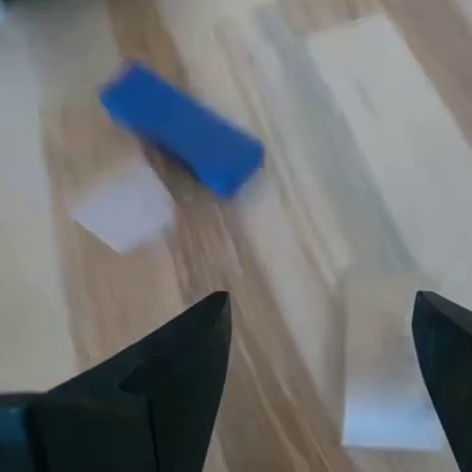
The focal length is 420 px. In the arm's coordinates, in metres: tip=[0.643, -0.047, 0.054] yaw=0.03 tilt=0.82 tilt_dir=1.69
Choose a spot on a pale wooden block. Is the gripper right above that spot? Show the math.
Pale wooden block: at (384, 367)
Going straight down, the gripper lands at: (322, 355)
Gap right in the image ≈ 0.024 m
Gap up in the image ≈ -0.005 m
Image right, in the arm's axes = (cos(yaw), sin(yaw)) = (cos(0.03), sin(0.03)) = (1.000, 0.030)
Image up, in the arm's axes = (-sin(yaw), cos(yaw)) = (-0.030, 1.000)
Move = gap right · image right + gap up · image up = 0.024 · (1.000, 0.030) + (-0.005) · (-0.030, 1.000) = (0.024, -0.004) m
Goal = tip + move = (0.643, -0.047) + (0.024, -0.004) = (0.667, -0.051) m
Length of the move = √(0.024² + (-0.004)²) = 0.024 m
Lined up (within 0.02 m)? 0.024 ≥ 0.02, so no
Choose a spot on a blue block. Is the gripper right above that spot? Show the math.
Blue block: at (181, 129)
Going straight down, the gripper lands at: (322, 355)
Gap right in the image ≈ -0.059 m
Gap up in the image ≈ 0.097 m
Image right, in the arm's axes = (cos(yaw), sin(yaw)) = (cos(0.03), sin(0.03)) = (1.000, 0.030)
Image up, in the arm's axes = (-sin(yaw), cos(yaw)) = (-0.030, 1.000)
Move = gap right · image right + gap up · image up = -0.059 · (1.000, 0.030) + 0.097 · (-0.030, 1.000) = (-0.062, 0.095) m
Goal = tip + move = (0.643, -0.047) + (-0.062, 0.095) = (0.581, 0.048) m
Length of the move = √((-0.062)² + 0.095²) = 0.113 m
Lined up (within 0.02 m)? 0.113 ≥ 0.02, so no
